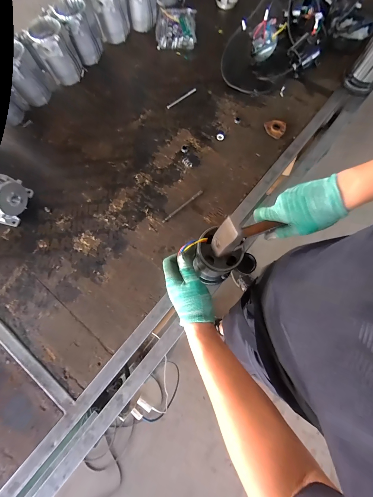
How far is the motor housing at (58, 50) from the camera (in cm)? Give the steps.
Opposite edges: (36, 18), (76, 84)
Physical size ≈ 25.0 cm
Size in the image = √((76 − 36)² + (84 − 18)²) = 77 px
Focal length ≈ 220 px
Depth = focal length × physical size / size in the image = 220 × 25.0 / 77 = 71.4 cm
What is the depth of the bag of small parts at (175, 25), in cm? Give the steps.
Opposite edges: (176, 7), (176, 50)
Physical size ≈ 16.2 cm
Size in the image = 50 − 7 = 43 px
Depth = focal length × physical size / size in the image = 220 × 16.2 / 43 = 82.9 cm
